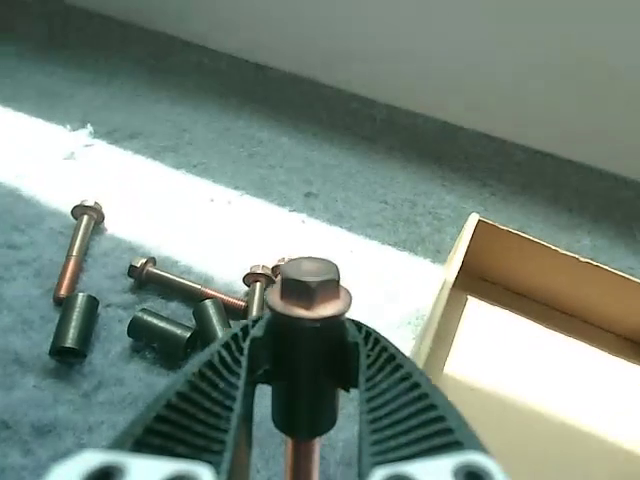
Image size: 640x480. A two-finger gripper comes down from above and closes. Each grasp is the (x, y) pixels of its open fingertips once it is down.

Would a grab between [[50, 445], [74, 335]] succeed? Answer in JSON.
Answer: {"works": false, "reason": "finger_hits_object"}

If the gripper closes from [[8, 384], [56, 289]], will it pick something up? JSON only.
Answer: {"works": false, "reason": "misses"}

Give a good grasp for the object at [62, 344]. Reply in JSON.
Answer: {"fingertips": [[38, 332], [116, 330]]}

